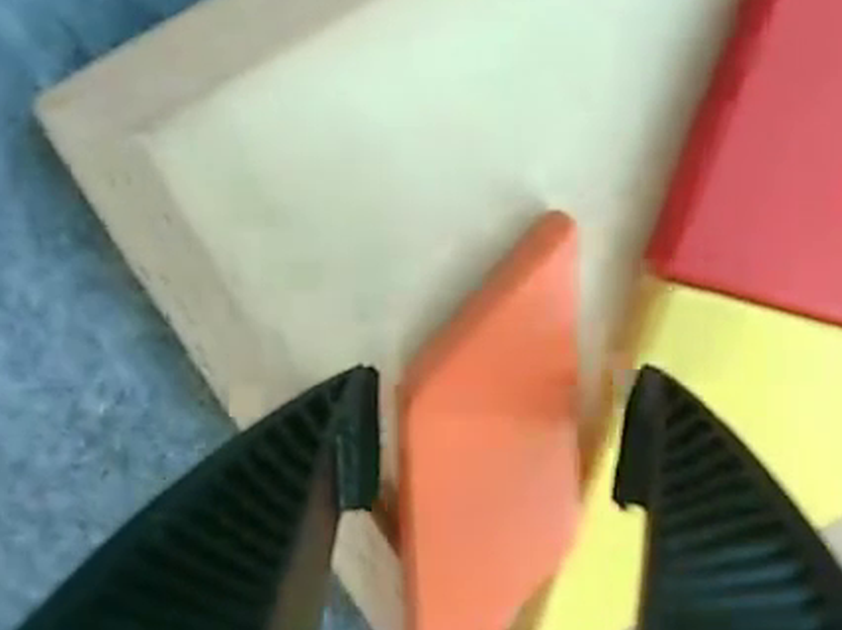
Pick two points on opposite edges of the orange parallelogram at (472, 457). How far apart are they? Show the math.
True span ≈ 2.7 cm
Edges: (402, 459), (578, 455)
Apparent span = sqrt((578 - 402)^2 + (459 - 455)^2) = 176 px
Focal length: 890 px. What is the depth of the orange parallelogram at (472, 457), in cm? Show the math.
Distance = focal length * true span / apparent span = 890 * 2.7 / 176 = 13.7 cm
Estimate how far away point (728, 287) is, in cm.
12.6
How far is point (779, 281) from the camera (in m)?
0.127
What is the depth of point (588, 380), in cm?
13.4
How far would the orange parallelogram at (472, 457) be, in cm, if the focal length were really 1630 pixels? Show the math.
Distance = focal length * true span / apparent span = 1630 * 2.7 / 176 = 25.0 cm
